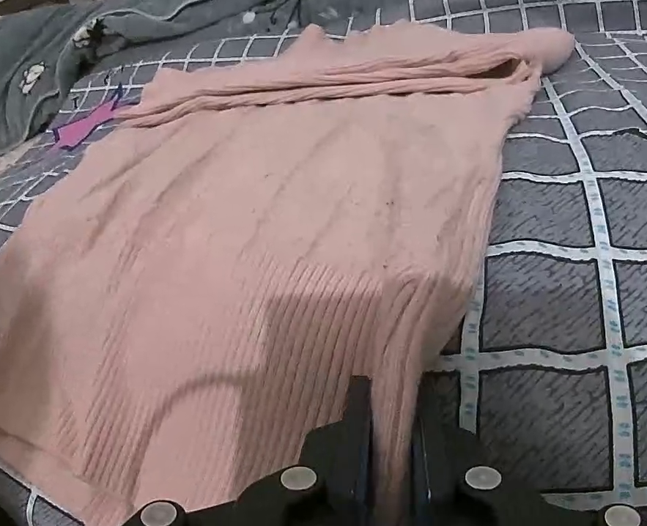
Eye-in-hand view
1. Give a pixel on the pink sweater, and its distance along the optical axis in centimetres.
column 267, row 247, 17 centimeters
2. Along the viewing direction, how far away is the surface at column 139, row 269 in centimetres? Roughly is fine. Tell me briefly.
Along the camera's viewing axis, the surface at column 139, row 269 is 19 centimeters out.
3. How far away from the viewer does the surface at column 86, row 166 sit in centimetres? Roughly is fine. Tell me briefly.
The z-distance from the camera to the surface at column 86, row 166 is 33 centimeters.
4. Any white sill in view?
No
